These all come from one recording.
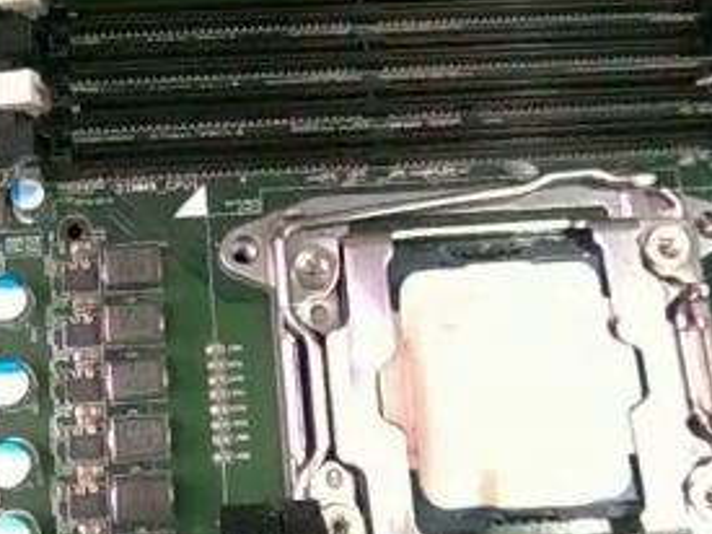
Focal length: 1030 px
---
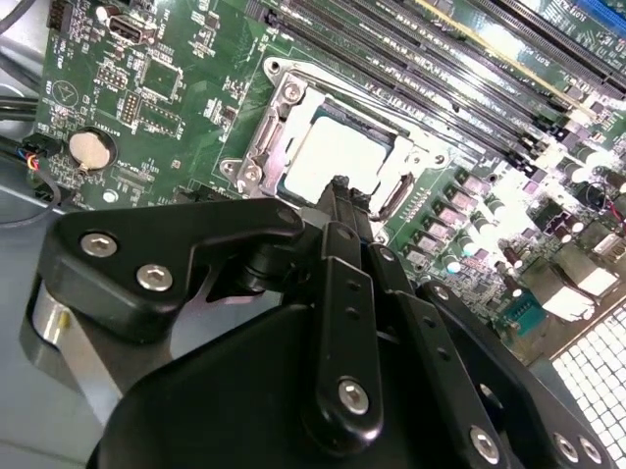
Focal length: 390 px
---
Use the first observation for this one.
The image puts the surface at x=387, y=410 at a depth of 0.192 metres.
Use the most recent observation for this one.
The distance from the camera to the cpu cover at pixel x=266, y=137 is 0.189 metres.
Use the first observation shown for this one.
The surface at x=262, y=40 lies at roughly 0.205 metres from the camera.
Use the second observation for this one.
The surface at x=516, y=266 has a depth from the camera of 0.221 metres.
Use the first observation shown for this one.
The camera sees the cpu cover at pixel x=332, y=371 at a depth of 0.192 metres.
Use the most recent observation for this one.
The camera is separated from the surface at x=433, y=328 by 0.090 metres.
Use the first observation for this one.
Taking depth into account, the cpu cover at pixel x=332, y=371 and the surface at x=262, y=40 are 0.067 metres apart.
